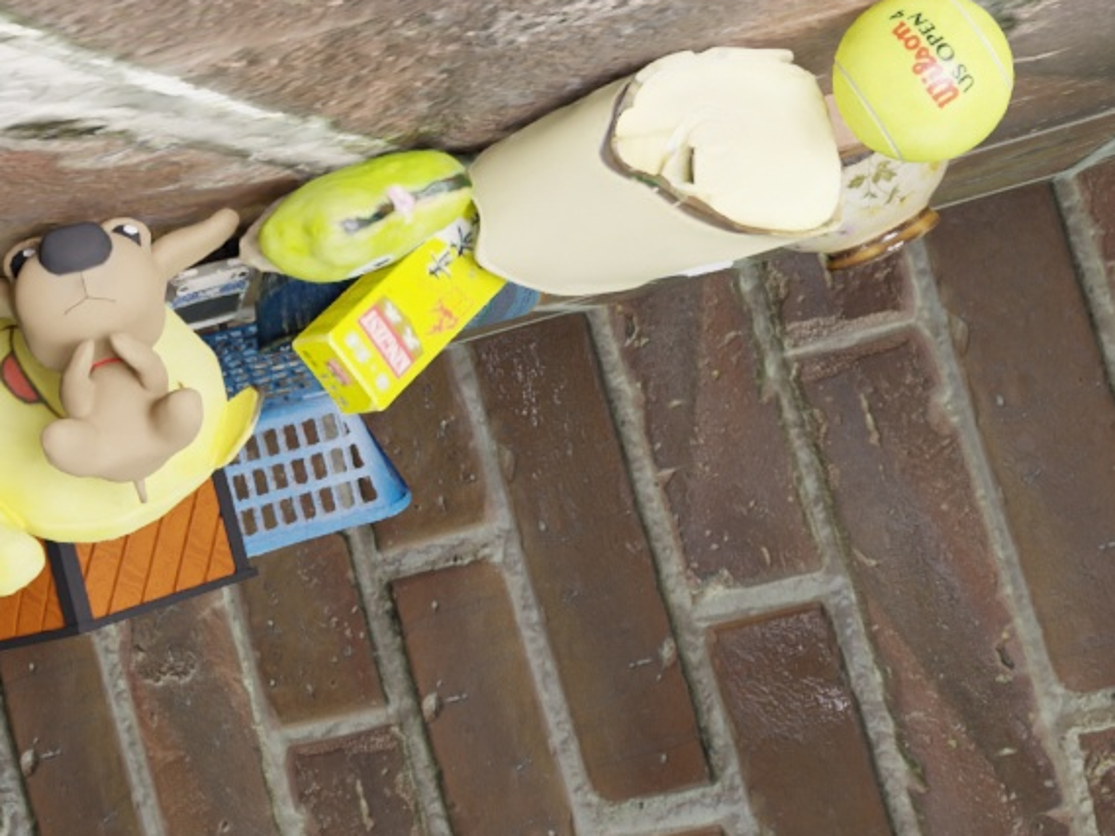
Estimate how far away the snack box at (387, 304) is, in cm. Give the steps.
Opposite edges: (473, 228), (319, 383)
True size ≈ 9.4 cm
Size in pixels = √((473 − 319)² + (383 − 228)²) = 218 px
Focal length ≈ 1800 px
Distance from the camera = focal length × true size ÷ size in pixels = 1800 × 9.4 ÷ 218 = 77.6 cm
